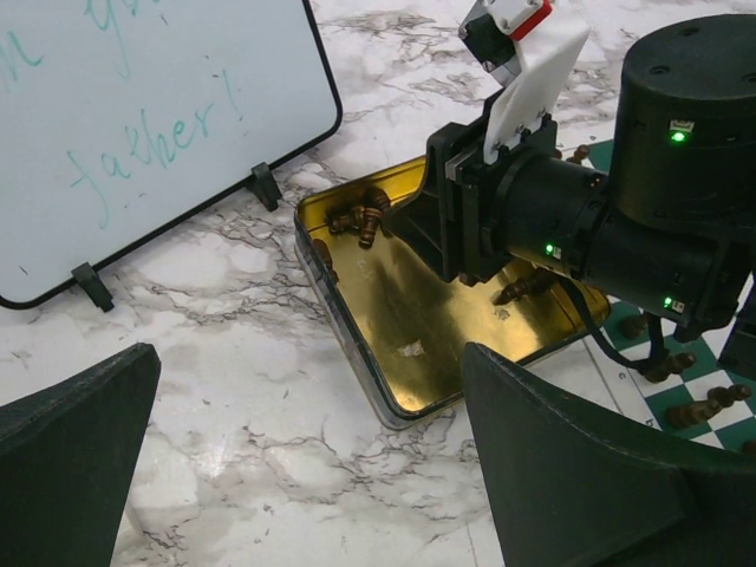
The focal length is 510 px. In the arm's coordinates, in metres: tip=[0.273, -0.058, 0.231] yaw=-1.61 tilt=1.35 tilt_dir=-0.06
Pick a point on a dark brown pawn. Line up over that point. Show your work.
Dark brown pawn: pixel (691, 414)
Spot straight below the gripper: (301, 467)
Gap right in the image ≈ 0.266 m
Gap up in the image ≈ 0.029 m
Image right, in the arm's axes = (cos(yaw), sin(yaw)) = (cos(-1.61), sin(-1.61)) = (-0.039, -0.999)
Image up, in the arm's axes = (-sin(yaw), cos(yaw)) = (0.999, -0.039)
Move = gap right × image right + gap up × image up = 0.266 × (-0.039, -0.999) + 0.029 × (0.999, -0.039) = (0.019, -0.267) m
Goal = tip + move = (0.273, -0.058) + (0.019, -0.267) = (0.292, -0.325) m
Length of the move = √(0.019² + (-0.267)²) = 0.268 m
Lined up to begin with (within 0.02 m)? 0.268 ≥ 0.02, so no
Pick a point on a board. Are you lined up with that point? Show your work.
Board: pixel (54, 121)
Spot straight below the gripper: (301, 467)
Gap right in the image ≈ -0.161 m
Gap up in the image ≈ 0.194 m
Image right, in the arm's axes = (cos(yaw), sin(yaw)) = (cos(-1.61), sin(-1.61)) = (-0.039, -0.999)
Image up, in the arm's axes = (-sin(yaw), cos(yaw)) = (0.999, -0.039)
Move = gap right × image right + gap up × image up = -0.161 × (-0.039, -0.999) + 0.194 × (0.999, -0.039) = (0.200, 0.153) m
Goal = tip + move = (0.273, -0.058) + (0.200, 0.153) = (0.473, 0.095) m
Length of the move = √(0.200² + 0.153²) = 0.252 m
Lined up (within 0.02 m)? 0.252 ≥ 0.02, so no
